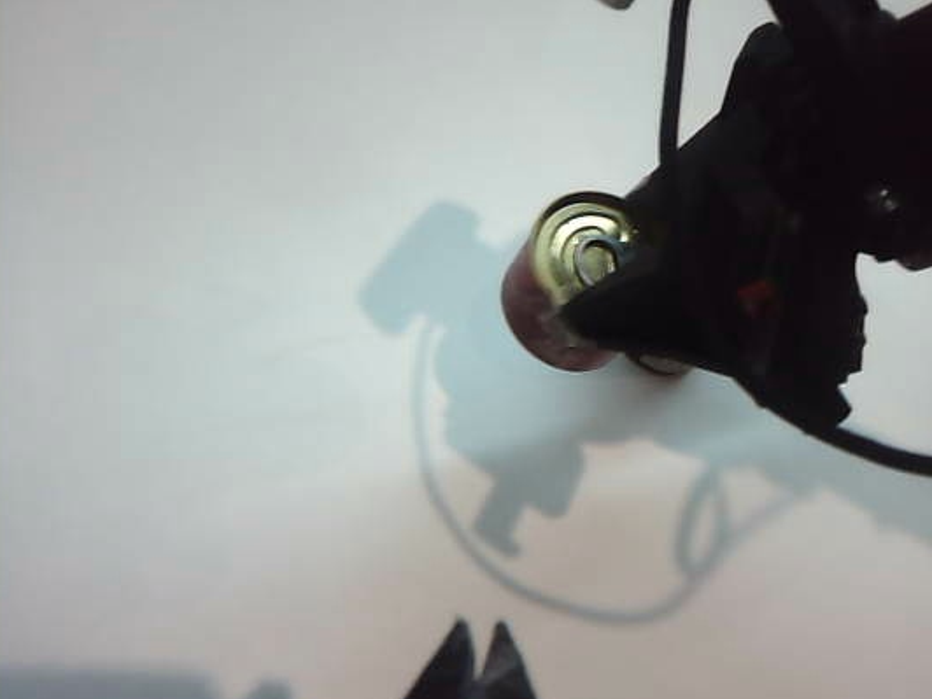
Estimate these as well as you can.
The held can at (566,270) is positioned to the gripper's right.
Seen from the camera, the held can at (566,270) lies at a depth of 25.5 centimeters.
